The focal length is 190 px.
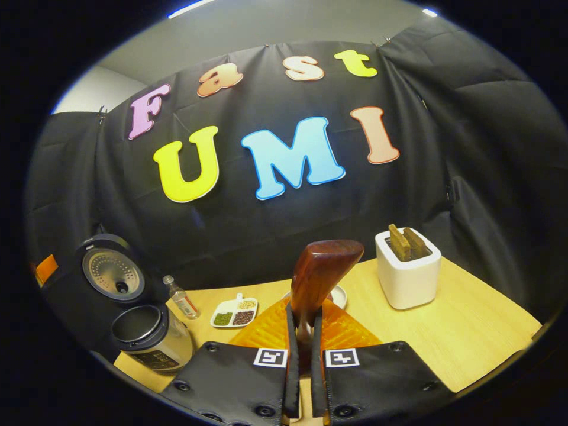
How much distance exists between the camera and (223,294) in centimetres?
67.8

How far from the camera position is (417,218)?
28.58 inches

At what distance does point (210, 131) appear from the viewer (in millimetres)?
692

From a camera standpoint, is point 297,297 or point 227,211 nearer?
point 297,297

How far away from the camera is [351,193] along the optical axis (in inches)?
28.49

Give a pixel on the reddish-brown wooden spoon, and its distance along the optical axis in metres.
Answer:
(320, 273), 0.080 metres

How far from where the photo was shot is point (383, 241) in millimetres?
438

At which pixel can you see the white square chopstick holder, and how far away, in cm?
(407,269), 28.8 cm

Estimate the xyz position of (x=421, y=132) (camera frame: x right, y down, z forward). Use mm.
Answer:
(618, -436, 618)

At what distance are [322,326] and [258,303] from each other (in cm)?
56.6

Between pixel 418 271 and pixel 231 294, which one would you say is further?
pixel 231 294

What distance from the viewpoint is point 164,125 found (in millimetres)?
692

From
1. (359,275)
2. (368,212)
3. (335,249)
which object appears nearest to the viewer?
(335,249)

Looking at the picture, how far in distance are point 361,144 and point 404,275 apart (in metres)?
0.62

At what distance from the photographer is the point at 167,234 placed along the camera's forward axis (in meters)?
0.75

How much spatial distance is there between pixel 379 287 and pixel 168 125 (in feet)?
3.76

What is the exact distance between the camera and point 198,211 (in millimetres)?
742

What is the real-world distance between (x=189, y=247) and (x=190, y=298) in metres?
0.27

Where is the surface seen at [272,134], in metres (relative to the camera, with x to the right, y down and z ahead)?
(-0.054, -0.359, 0.704)
